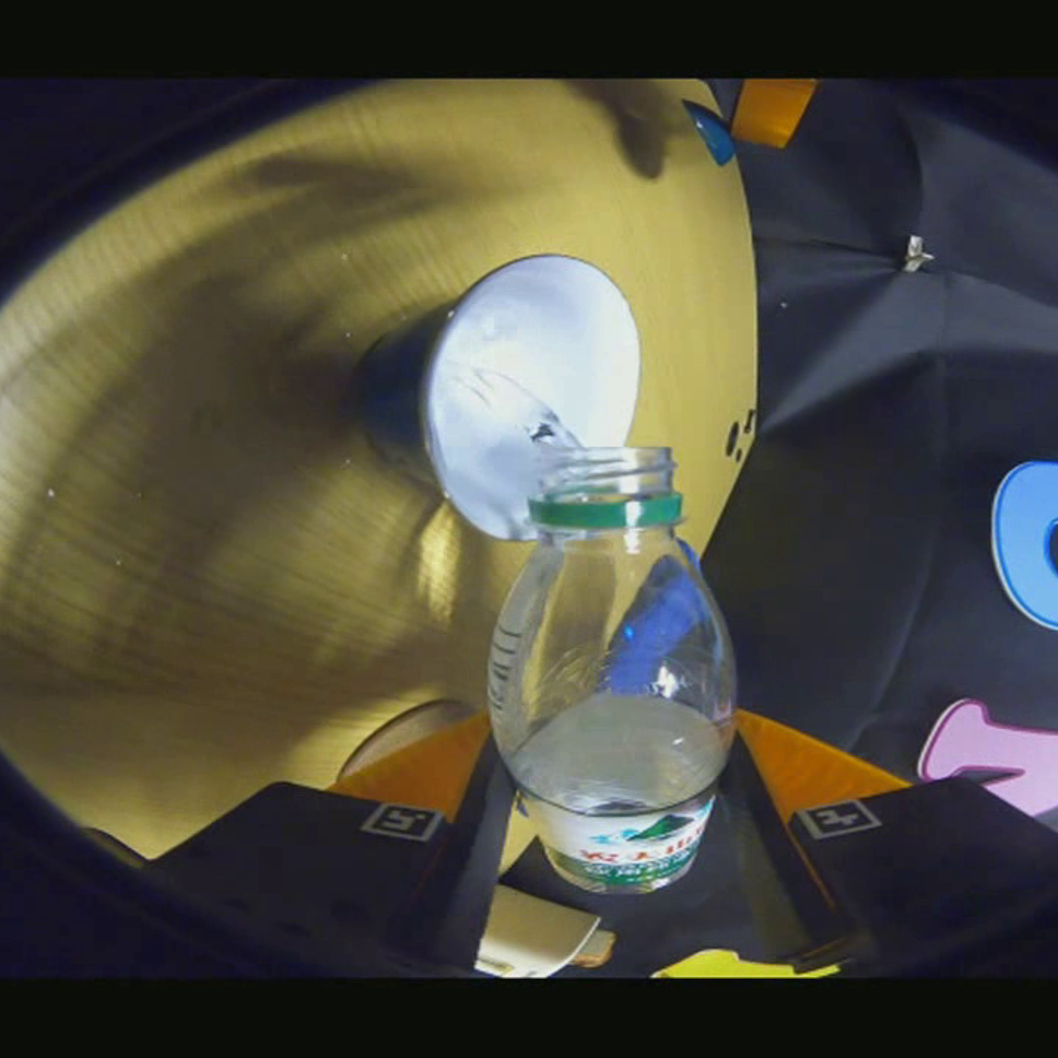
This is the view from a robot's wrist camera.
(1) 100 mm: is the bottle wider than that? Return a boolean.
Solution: False
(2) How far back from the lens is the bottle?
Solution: 100 mm.
